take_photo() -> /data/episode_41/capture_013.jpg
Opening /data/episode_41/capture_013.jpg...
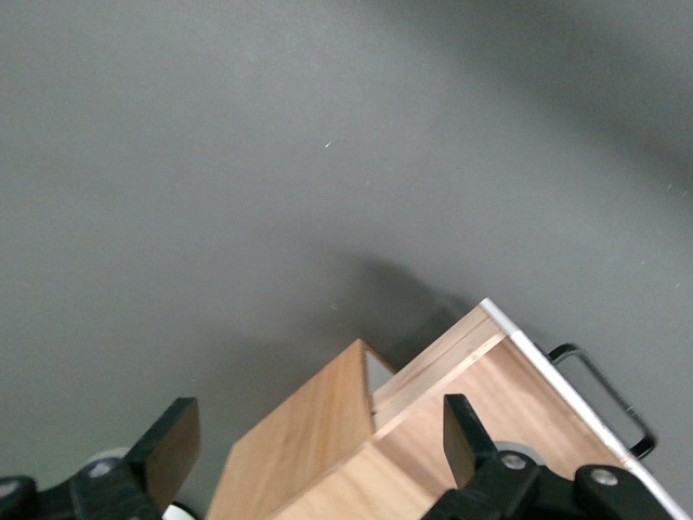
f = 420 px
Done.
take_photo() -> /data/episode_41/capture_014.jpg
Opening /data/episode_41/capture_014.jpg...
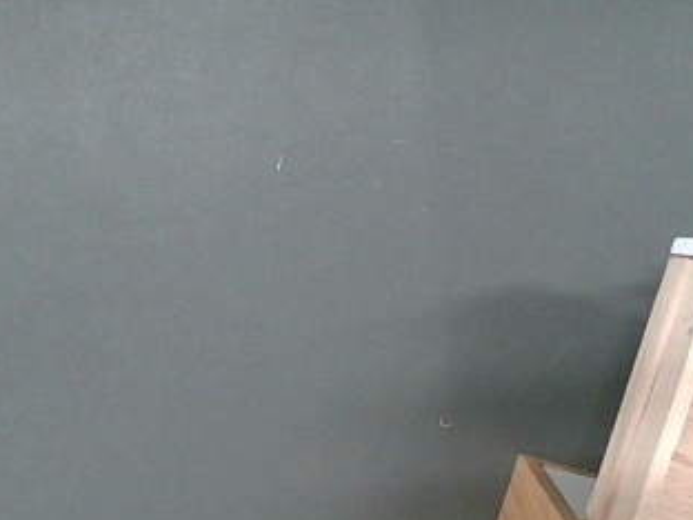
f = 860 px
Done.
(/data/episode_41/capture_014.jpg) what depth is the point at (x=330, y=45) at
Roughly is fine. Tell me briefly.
The camera is 56 centimetres from the point at (x=330, y=45).
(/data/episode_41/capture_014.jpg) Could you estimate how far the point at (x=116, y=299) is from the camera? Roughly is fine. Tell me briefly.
About 58 centimetres from the camera.
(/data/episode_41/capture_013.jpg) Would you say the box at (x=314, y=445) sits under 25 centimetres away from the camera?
no
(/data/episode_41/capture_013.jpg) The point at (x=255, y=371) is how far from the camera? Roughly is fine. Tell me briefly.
The depth is 59 centimetres.
